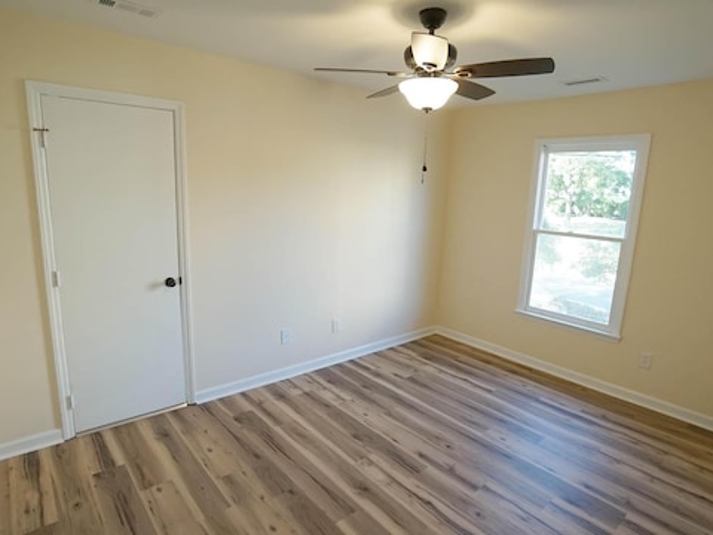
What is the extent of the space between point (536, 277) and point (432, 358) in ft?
4.19

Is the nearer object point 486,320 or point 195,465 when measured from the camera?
point 195,465

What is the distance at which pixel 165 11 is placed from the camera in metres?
2.19

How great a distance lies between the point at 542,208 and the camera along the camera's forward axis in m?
4.07

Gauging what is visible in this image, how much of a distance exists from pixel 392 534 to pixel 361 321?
7.60 ft

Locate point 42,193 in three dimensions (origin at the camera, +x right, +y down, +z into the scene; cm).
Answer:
(-179, -42, 245)

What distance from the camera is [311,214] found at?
367 centimetres

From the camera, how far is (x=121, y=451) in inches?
106

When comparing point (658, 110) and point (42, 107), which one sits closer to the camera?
point (42, 107)

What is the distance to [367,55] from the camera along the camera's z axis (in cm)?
279

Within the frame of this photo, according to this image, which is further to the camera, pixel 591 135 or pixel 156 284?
pixel 591 135

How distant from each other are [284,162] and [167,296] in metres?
1.34

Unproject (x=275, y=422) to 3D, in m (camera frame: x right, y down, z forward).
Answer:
(-0.58, 1.10, 3.07)

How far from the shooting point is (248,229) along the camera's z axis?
333 cm

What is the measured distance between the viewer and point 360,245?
13.5 ft

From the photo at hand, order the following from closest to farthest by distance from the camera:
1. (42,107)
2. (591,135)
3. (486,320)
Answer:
1. (42,107)
2. (591,135)
3. (486,320)

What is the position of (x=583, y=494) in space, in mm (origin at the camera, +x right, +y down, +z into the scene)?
(1284, 1285, 2461)

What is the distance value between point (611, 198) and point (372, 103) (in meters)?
2.19

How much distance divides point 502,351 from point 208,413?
9.48ft

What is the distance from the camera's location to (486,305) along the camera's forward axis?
14.9 ft

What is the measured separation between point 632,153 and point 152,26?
11.5ft

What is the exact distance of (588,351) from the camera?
3.81m

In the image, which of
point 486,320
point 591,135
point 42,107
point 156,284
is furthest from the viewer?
point 486,320
